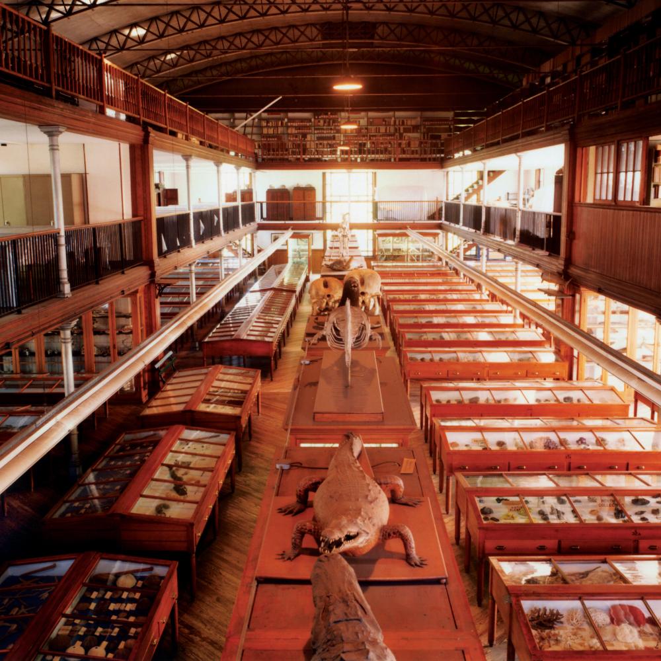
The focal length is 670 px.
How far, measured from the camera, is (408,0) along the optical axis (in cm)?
2258

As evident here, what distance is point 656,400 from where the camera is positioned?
16.2 ft

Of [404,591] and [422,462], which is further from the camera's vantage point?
[422,462]

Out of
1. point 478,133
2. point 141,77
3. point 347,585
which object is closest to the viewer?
point 347,585

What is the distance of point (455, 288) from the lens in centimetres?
2164

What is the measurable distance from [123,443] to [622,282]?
7.96 meters

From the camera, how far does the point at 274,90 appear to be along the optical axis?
3306 cm

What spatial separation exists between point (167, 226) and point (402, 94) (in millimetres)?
18749

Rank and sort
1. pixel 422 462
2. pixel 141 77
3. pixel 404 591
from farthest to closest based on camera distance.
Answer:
1. pixel 141 77
2. pixel 422 462
3. pixel 404 591

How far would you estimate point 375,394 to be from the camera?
23.6 ft

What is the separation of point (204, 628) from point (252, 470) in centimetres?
392

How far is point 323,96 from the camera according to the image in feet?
108

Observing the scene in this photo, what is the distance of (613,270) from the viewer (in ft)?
36.4

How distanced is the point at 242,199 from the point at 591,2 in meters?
19.2

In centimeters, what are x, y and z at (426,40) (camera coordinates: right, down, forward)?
(408, -1230, 2853)

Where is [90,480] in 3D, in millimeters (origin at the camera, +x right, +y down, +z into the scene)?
(-2911, 1827, 8172)

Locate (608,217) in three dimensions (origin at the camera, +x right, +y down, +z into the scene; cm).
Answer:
(468, -191, 1133)

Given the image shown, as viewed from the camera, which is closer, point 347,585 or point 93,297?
point 347,585

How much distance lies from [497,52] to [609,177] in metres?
19.3

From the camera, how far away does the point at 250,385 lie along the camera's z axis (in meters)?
12.1

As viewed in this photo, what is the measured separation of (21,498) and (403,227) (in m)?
22.9

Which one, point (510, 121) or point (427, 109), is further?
point (427, 109)

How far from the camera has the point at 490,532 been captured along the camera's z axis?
272 inches
